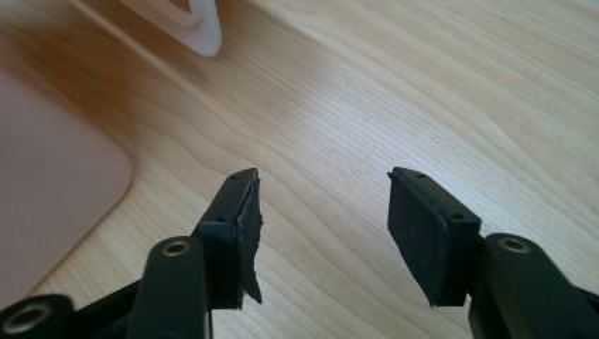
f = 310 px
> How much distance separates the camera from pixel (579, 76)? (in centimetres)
17.7cm
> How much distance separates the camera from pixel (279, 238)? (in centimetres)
16.4cm
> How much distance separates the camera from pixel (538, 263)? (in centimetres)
6.2cm
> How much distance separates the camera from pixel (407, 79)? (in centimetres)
18.7cm
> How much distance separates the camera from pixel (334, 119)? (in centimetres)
18.4cm
